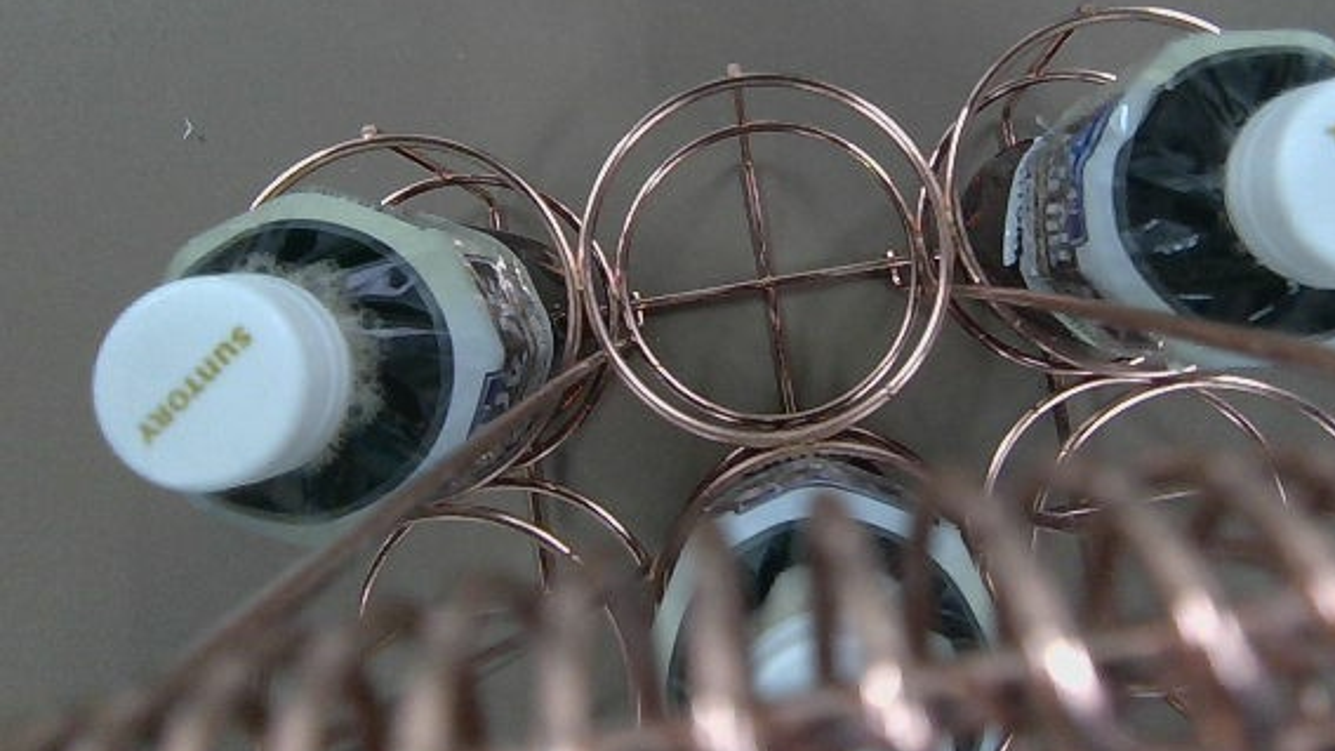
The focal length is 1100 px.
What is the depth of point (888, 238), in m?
0.370
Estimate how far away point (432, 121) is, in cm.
37.4
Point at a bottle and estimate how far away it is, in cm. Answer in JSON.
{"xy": [326, 342], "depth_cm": 15.6}
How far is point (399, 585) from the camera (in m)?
0.356
